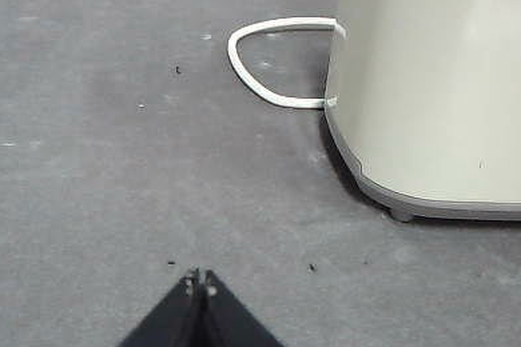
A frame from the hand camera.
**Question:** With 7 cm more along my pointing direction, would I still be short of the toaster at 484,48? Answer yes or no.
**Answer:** Yes.

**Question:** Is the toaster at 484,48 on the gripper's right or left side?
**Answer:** Right.

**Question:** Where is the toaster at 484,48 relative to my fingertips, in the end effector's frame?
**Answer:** Right by 12.8 cm, up by 2.6 cm and forward by 16.1 cm.

